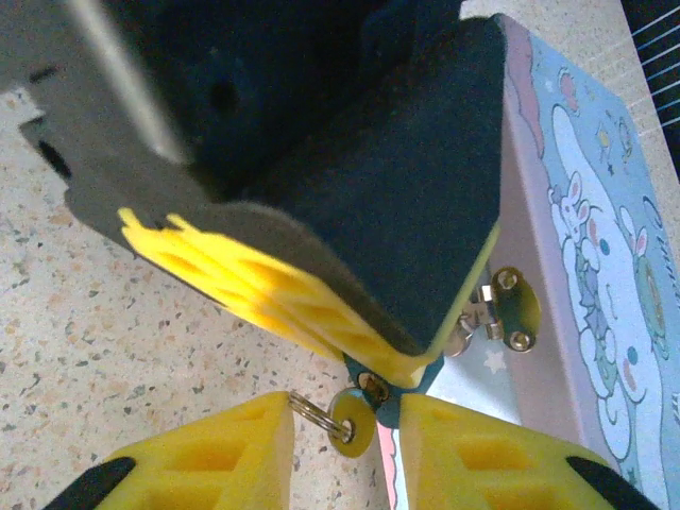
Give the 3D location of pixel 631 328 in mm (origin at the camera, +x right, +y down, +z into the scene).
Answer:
(97, 23, 137)

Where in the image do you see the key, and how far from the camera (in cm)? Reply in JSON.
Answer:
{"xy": [352, 421], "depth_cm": 8.7}

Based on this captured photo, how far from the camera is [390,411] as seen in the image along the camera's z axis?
0.091m

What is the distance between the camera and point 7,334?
0.373 feet

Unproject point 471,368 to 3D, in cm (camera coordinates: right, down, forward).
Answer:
(3.4, 2.9, 10.9)

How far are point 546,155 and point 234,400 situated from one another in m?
0.128

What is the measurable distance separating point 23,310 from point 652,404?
0.195 meters

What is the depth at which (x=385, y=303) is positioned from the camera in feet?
0.151

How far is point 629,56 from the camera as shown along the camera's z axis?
434 mm

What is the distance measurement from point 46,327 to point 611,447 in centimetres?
16.2

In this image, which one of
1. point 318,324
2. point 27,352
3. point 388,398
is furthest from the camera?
point 27,352

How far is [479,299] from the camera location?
9.2cm

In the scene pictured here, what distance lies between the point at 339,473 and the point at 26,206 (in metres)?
0.139

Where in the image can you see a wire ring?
[309, 407]

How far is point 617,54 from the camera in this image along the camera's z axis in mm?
416

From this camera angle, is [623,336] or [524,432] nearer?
[524,432]

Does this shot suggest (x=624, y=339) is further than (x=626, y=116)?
No

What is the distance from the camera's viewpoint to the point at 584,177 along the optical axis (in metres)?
0.141

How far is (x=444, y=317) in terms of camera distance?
6.1 cm
